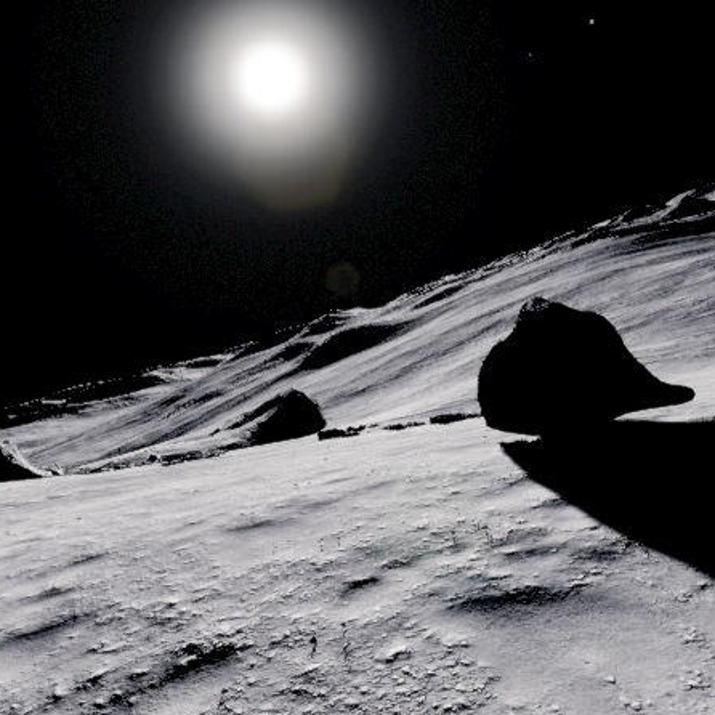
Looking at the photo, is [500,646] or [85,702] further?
[85,702]

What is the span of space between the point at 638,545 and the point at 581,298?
7137 cm

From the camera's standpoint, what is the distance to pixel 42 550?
26.9ft

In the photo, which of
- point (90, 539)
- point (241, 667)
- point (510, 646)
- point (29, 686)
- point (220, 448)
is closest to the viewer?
point (510, 646)

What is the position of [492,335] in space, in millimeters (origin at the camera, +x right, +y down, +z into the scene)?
(18808, -2963, 70627)

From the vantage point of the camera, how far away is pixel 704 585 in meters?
3.42

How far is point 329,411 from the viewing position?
67.5 metres

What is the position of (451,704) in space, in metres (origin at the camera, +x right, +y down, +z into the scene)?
(0.52, 1.92, 2.92)

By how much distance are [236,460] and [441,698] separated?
14.5 meters

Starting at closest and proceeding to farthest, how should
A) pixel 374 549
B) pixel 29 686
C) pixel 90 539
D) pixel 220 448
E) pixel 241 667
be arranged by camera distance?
1. pixel 241 667
2. pixel 29 686
3. pixel 374 549
4. pixel 90 539
5. pixel 220 448

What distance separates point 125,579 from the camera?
6.02 m

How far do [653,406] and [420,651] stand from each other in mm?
5878

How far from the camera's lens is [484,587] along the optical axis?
402 centimetres

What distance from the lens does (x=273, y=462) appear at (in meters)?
13.3

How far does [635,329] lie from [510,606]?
136 ft

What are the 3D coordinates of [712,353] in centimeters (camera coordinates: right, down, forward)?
(1678, -18, 2400)

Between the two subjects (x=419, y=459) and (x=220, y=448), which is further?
(x=220, y=448)

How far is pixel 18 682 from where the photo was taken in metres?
4.20

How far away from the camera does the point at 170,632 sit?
4450 mm

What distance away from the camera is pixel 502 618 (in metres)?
3.58

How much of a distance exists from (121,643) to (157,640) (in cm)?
36

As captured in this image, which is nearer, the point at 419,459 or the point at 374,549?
the point at 374,549

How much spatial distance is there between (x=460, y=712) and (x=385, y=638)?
88cm
